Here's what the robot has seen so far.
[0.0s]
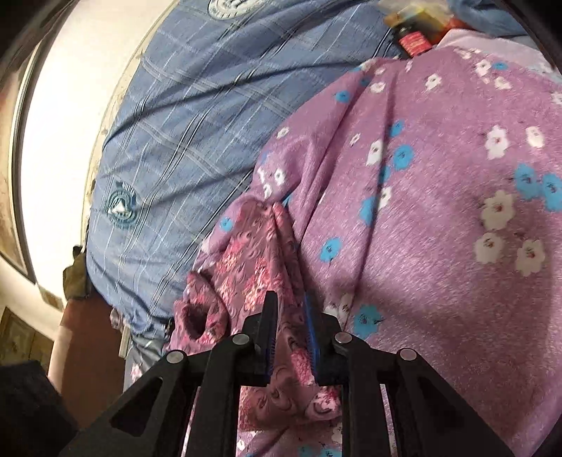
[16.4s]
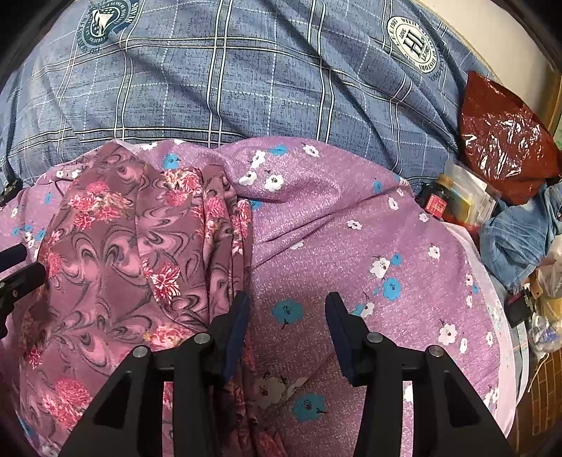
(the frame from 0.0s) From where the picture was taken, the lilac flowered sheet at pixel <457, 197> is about 10 cm away.
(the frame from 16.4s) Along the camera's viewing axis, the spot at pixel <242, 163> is 23 cm out.
